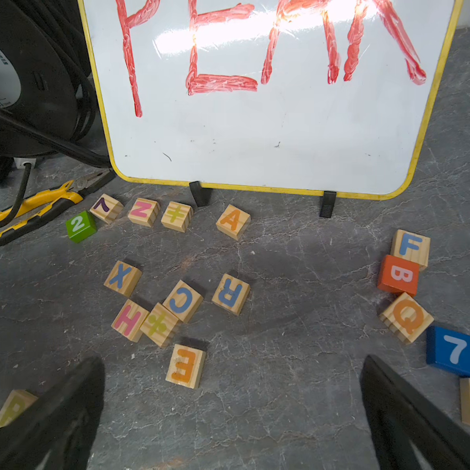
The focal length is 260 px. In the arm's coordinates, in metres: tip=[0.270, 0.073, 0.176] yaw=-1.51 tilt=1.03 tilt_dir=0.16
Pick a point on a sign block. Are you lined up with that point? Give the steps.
Sign block: pixel (188, 358)
Spot straight below the gripper: (263, 394)
Error right in the image ≈ -0.069 m
Error up in the image ≈ 0.026 m
Image right, in the arm's axes = (cos(yaw), sin(yaw)) = (cos(-1.51), sin(-1.51)) = (0.061, -0.998)
Image up, in the arm's axes = (-sin(yaw), cos(yaw)) = (0.998, 0.061)
Move = error right * image right + error up * image up = -0.069 * (0.061, -0.998) + 0.026 * (0.998, 0.061) = (0.022, 0.070) m
Goal = tip + move = (0.270, 0.073) + (0.022, 0.070) = (0.292, 0.143) m
Length of the move = sqrt(0.022^2 + 0.070^2) = 0.073 m
Lined up (within 0.02 m)? 0.073 >= 0.02, so no
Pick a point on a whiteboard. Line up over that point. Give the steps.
Whiteboard: pixel (310, 129)
Spot straight below the gripper: (263, 394)
Error right in the image ≈ 0.068 m
Error up in the image ≈ 0.223 m
Image right, in the arm's axes = (cos(yaw), sin(yaw)) = (cos(-1.51), sin(-1.51)) = (0.061, -0.998)
Image up, in the arm's axes = (-sin(yaw), cos(yaw)) = (0.998, 0.061)
Move = error right * image right + error up * image up = 0.068 * (0.061, -0.998) + 0.223 * (0.998, 0.061) = (0.227, -0.054) m
Goal = tip + move = (0.270, 0.073) + (0.227, -0.054) = (0.497, 0.019) m
Length of the move = sqrt(0.227^2 + (-0.054)^2) = 0.233 m
Lined up before moving (within 0.02 m)? 0.233 >= 0.02, so no
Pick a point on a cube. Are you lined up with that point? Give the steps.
Cube: pixel (451, 346)
Spot straight below the gripper: (263, 394)
Error right in the image ≈ 0.159 m
Error up in the image ≈ 0.031 m
Image right, in the arm's axes = (cos(yaw), sin(yaw)) = (cos(-1.51), sin(-1.51)) = (0.061, -0.998)
Image up, in the arm's axes = (-sin(yaw), cos(yaw)) = (0.998, 0.061)
Move = error right * image right + error up * image up = 0.159 * (0.061, -0.998) + 0.031 * (0.998, 0.061) = (0.041, -0.157) m
Goal = tip + move = (0.270, 0.073) + (0.041, -0.157) = (0.311, -0.084) m
Length of the move = sqrt(0.041^2 + (-0.157)^2) = 0.162 m
Lined up (within 0.02 m)? 0.162 >= 0.02, so no
